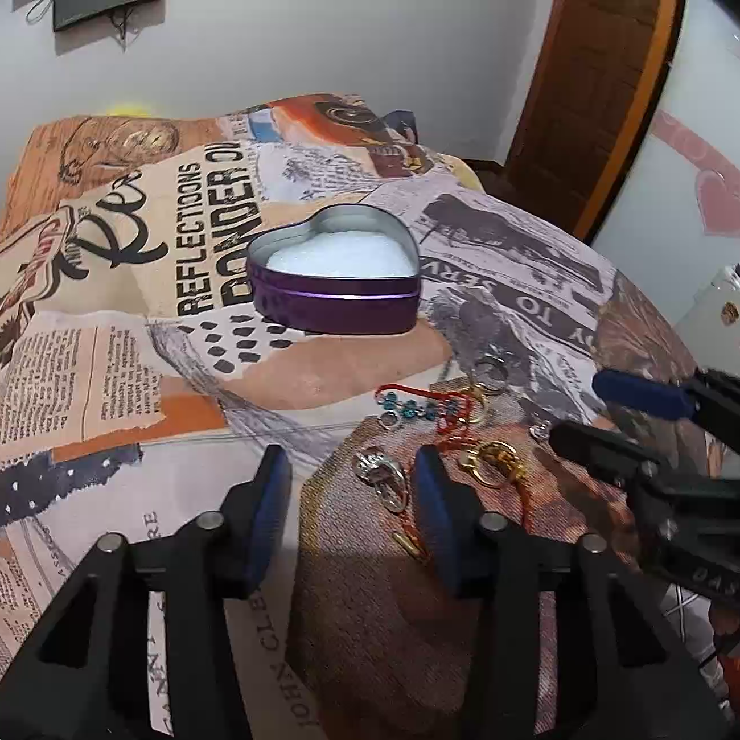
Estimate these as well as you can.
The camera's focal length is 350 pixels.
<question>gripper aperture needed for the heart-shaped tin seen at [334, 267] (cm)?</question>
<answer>9.0</answer>
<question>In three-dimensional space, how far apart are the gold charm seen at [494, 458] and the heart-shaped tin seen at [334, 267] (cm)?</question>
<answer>13.0</answer>
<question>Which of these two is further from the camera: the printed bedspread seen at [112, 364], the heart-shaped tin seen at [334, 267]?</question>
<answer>heart-shaped tin</answer>
